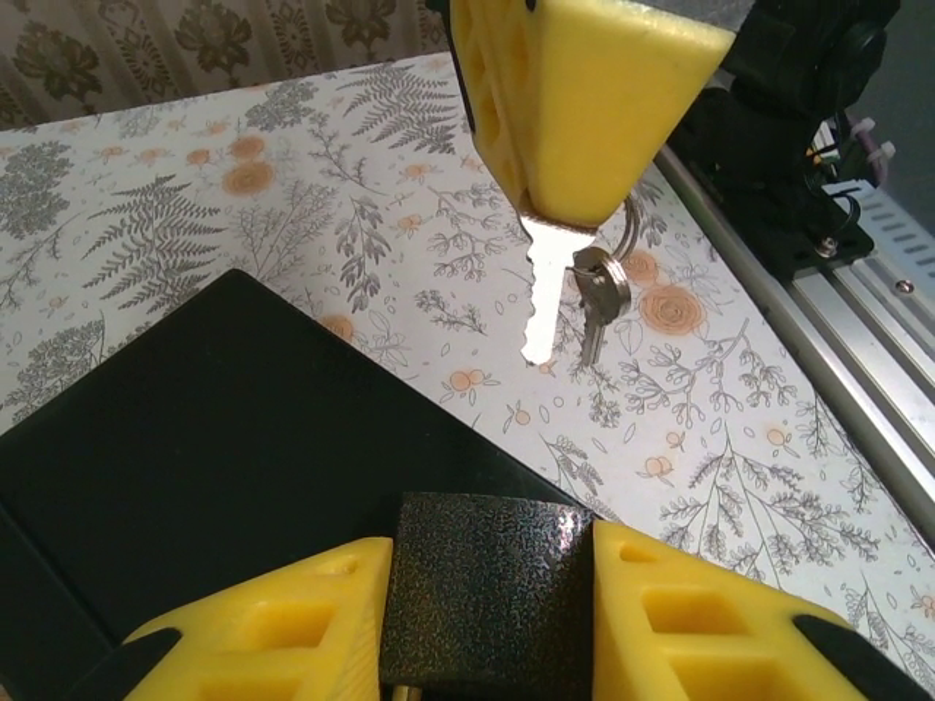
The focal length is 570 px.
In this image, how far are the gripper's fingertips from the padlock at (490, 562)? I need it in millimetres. 9 millimetres
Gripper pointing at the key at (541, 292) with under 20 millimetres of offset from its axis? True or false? False
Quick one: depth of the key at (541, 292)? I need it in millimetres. 102 millimetres
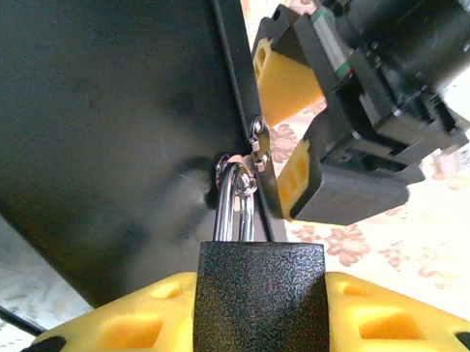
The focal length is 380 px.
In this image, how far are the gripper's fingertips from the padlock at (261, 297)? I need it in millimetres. 12 millimetres
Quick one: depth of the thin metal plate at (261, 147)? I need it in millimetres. 142 millimetres
